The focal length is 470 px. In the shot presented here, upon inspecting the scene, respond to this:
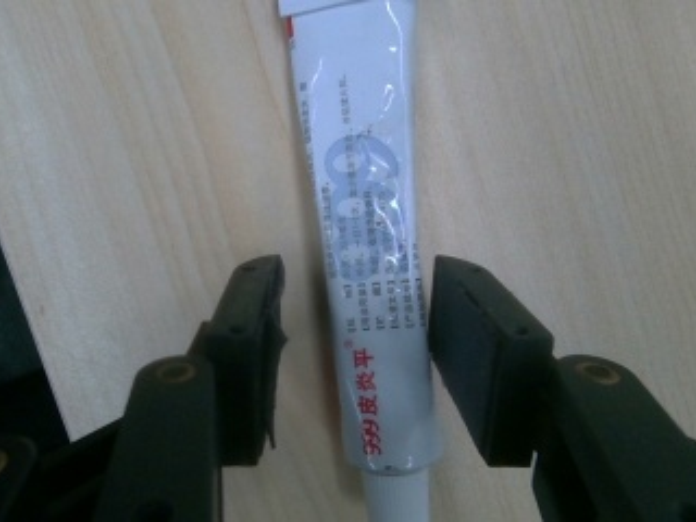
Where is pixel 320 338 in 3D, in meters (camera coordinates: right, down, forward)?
(-0.007, 0.019, 0.116)

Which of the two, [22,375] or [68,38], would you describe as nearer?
[68,38]

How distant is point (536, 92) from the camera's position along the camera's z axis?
0.118 metres

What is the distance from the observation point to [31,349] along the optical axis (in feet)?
0.684

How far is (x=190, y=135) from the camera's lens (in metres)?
0.110

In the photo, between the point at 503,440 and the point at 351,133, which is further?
the point at 351,133

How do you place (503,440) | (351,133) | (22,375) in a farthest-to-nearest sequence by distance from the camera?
1. (22,375)
2. (351,133)
3. (503,440)

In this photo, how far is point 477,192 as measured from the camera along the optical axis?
0.118m

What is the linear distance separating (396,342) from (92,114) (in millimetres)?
87

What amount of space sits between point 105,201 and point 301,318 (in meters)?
0.055

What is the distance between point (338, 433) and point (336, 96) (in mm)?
81

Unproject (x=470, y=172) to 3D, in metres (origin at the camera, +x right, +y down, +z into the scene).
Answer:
(0.030, -0.021, 0.118)

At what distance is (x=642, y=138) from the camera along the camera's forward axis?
122 mm

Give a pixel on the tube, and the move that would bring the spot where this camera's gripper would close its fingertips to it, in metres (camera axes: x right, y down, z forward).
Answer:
[368, 218], offset (0.004, -0.016, -0.010)

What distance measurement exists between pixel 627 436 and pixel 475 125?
0.081m

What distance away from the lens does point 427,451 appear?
0.107 m

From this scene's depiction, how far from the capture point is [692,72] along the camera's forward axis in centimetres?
12.2

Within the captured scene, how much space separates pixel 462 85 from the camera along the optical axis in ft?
0.381
